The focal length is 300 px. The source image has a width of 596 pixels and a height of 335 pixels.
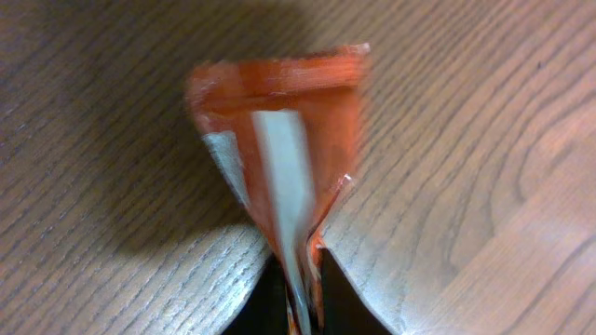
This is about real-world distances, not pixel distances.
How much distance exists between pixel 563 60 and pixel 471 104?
5.9 centimetres

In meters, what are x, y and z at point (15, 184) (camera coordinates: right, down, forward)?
(-0.089, 0.006, 0.095)

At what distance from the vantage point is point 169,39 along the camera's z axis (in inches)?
4.03

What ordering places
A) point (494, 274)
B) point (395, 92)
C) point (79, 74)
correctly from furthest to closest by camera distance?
point (494, 274)
point (395, 92)
point (79, 74)

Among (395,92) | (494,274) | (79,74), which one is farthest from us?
(494,274)

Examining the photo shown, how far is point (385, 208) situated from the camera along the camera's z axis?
13.1 cm

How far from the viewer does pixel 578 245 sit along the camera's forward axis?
16.6cm

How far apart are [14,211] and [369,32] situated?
0.460ft

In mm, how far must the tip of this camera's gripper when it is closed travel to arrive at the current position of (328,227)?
35

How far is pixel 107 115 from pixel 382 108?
102 mm

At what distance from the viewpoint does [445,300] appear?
145 millimetres

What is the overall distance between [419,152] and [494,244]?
0.066 meters

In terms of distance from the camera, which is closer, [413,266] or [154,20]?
[154,20]

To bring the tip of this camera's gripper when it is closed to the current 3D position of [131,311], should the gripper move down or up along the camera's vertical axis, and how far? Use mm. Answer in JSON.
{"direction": "down", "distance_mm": 18}

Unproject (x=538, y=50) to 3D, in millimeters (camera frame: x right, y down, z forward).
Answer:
(117, -56, 144)

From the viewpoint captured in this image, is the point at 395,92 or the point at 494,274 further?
the point at 494,274

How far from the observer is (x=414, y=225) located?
136 mm

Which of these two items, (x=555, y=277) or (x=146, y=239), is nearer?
(x=146, y=239)

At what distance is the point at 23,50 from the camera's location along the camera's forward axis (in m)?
0.092

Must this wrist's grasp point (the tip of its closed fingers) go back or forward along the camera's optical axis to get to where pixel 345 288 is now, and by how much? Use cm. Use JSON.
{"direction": "back", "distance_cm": 2.5}

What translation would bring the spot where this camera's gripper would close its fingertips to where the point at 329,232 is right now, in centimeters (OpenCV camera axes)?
(1.4, -0.7, 3.1)

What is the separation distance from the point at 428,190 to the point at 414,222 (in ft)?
0.053

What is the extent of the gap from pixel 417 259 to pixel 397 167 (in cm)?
4.5

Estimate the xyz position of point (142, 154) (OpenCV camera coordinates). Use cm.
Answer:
(-5.3, -0.4, 10.4)

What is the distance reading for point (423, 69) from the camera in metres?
0.129

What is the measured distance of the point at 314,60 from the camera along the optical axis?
0.366 feet

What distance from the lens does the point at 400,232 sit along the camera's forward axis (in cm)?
13.5
